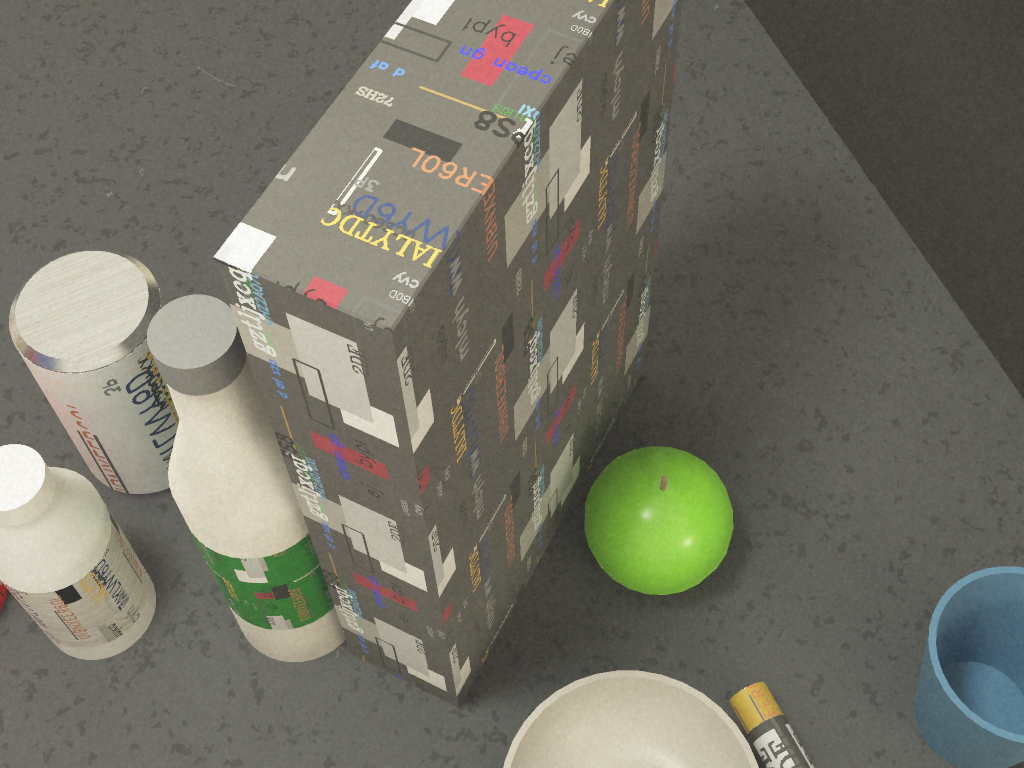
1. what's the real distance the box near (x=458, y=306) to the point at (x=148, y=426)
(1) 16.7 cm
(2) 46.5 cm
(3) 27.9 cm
(3) 27.9 cm
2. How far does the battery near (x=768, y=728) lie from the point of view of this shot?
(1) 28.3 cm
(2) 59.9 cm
(2) 59.9 cm
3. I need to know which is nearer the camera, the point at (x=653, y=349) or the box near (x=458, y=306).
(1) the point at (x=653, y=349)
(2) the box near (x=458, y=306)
(2) the box near (x=458, y=306)
